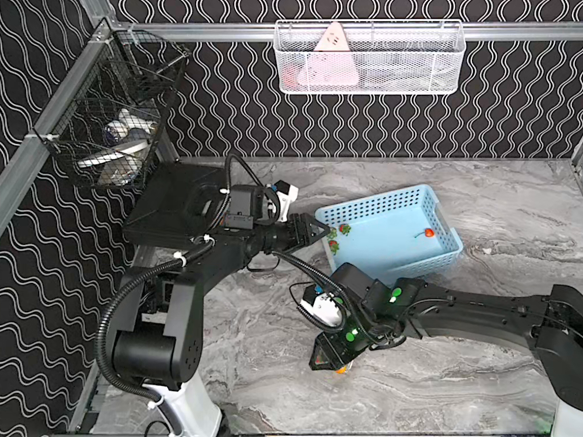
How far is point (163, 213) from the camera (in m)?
1.03
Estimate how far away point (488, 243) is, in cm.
105.4
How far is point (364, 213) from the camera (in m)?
1.07
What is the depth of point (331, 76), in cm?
90.4
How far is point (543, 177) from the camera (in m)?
1.19
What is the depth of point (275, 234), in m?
0.82
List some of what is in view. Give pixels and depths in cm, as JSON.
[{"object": "pink triangular object", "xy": [331, 62], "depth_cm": 87.4}, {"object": "black wire corner basket", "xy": [118, 98], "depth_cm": 102.5}, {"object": "white items in corner basket", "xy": [129, 135], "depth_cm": 88.4}]
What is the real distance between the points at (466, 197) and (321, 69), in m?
0.52
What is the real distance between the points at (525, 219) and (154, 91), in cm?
93.2
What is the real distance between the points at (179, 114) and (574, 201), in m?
1.08
